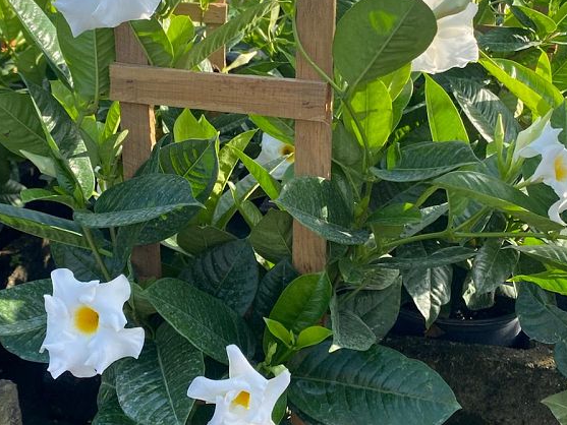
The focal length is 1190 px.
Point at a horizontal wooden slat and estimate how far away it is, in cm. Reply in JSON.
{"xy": [220, 93], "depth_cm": 101.7}
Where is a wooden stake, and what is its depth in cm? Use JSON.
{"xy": [313, 130], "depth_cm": 101.6}
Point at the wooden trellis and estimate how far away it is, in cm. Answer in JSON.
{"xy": [223, 87], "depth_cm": 101.5}
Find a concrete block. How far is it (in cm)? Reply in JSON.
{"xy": [484, 403], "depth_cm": 150.9}
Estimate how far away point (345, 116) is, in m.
1.064
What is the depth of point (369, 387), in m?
1.051
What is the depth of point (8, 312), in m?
1.076
